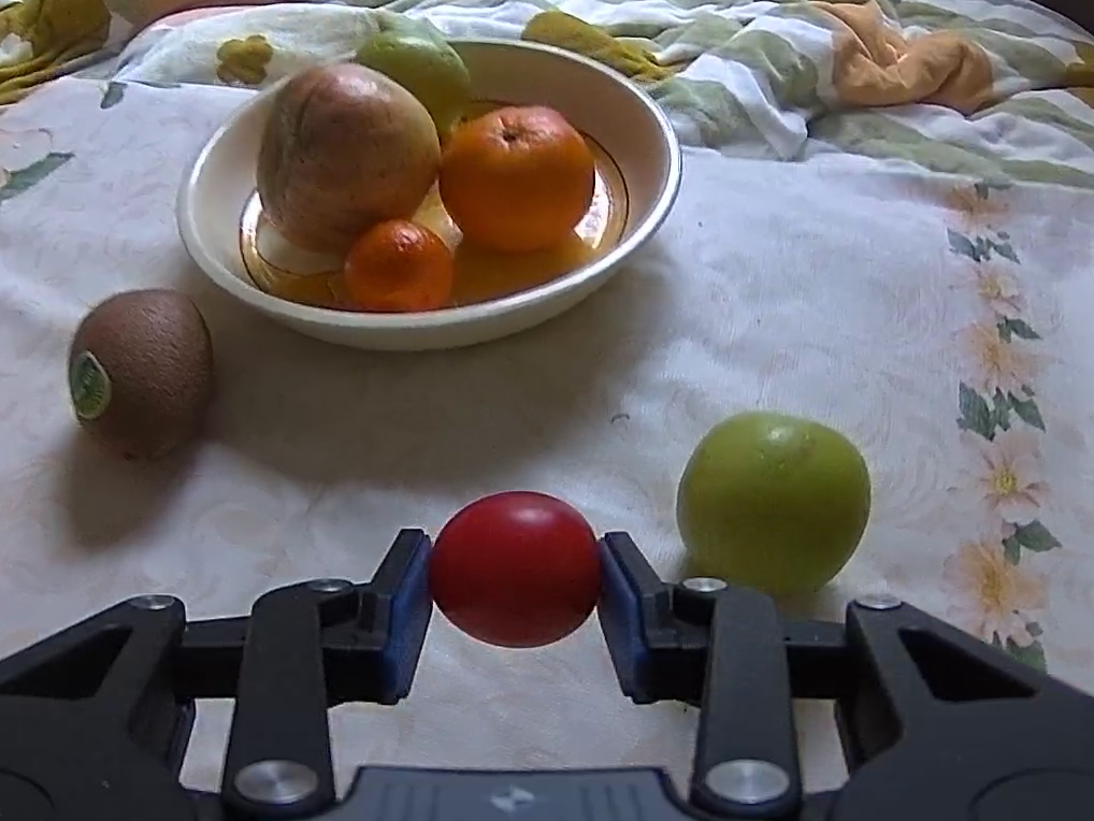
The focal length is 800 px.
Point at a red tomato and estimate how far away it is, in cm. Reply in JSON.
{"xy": [512, 570], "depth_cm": 12.2}
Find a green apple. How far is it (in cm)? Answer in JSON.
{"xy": [775, 492], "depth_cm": 18.7}
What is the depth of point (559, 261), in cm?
29.2
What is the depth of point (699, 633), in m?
0.097
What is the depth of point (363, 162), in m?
0.257
